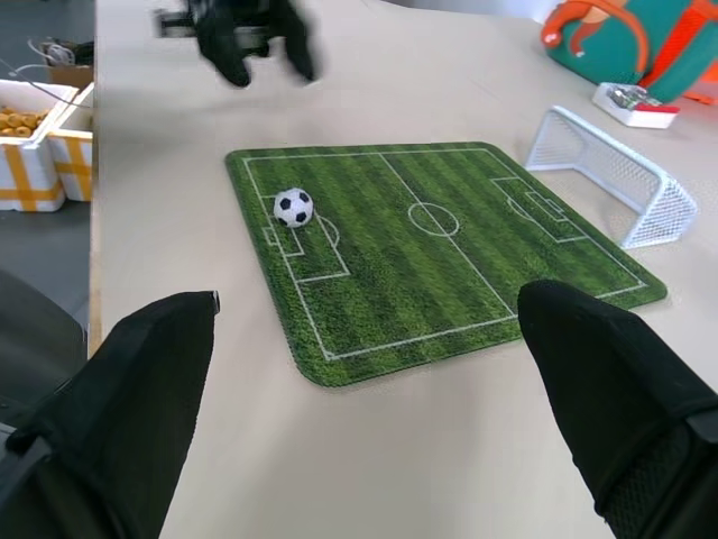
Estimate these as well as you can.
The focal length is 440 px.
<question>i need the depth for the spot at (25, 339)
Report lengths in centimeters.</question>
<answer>Looks like 38.6 centimeters.</answer>
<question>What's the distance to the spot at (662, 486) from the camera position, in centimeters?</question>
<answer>I'd estimate 6.1 centimeters.</answer>
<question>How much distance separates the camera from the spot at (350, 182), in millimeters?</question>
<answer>About 309 millimeters.</answer>
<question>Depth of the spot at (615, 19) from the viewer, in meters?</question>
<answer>About 0.591 meters.</answer>
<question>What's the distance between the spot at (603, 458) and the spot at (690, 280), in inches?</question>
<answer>Straight line: 10.9 inches.</answer>
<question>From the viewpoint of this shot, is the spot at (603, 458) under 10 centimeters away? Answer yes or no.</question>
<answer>Yes.</answer>
